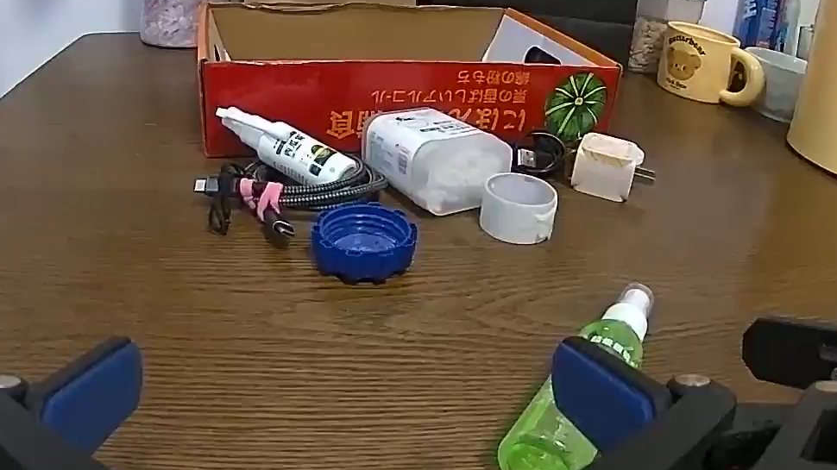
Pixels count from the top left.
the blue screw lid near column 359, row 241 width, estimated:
0.053 metres
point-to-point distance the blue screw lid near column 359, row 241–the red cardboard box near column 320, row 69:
0.149 metres
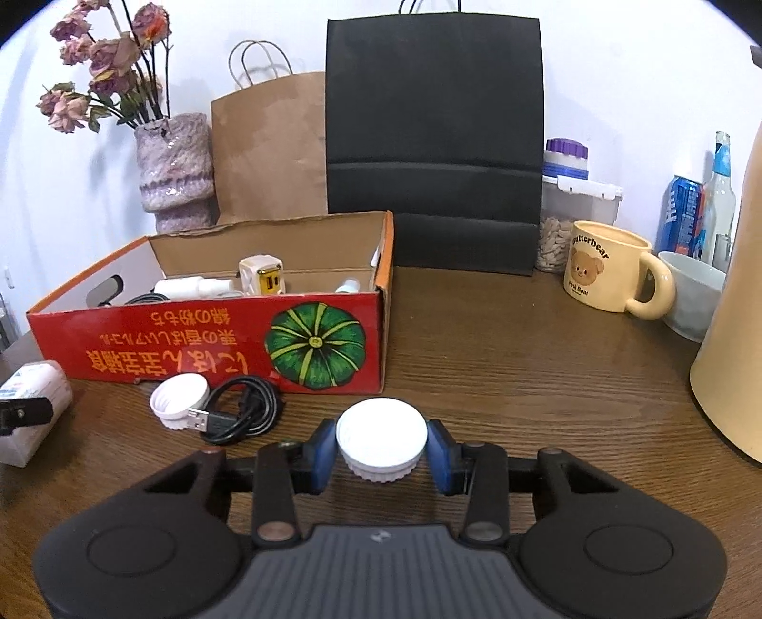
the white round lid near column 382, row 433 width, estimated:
0.034 metres
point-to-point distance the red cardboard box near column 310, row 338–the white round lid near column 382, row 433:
0.085 metres
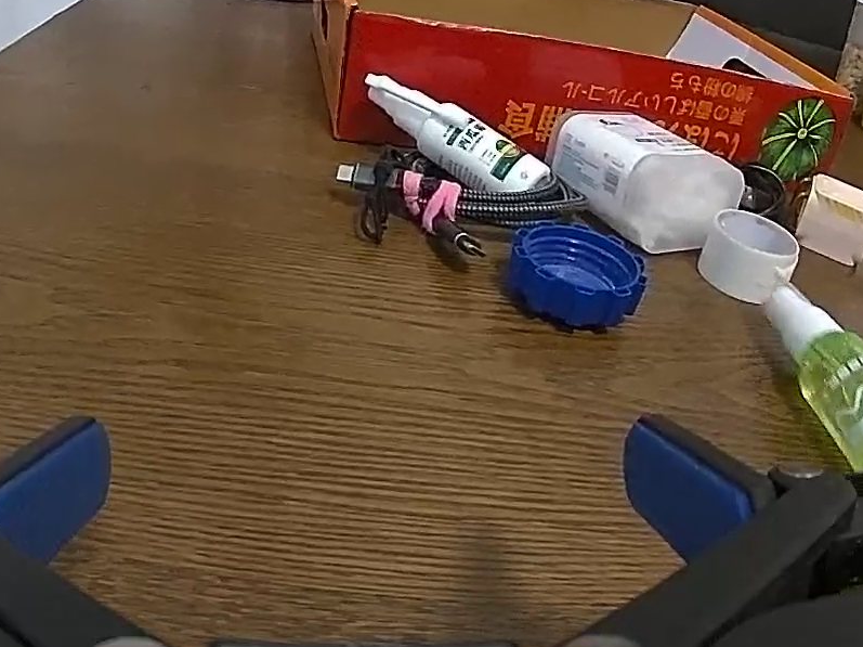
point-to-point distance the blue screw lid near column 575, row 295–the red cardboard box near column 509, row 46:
0.167 metres
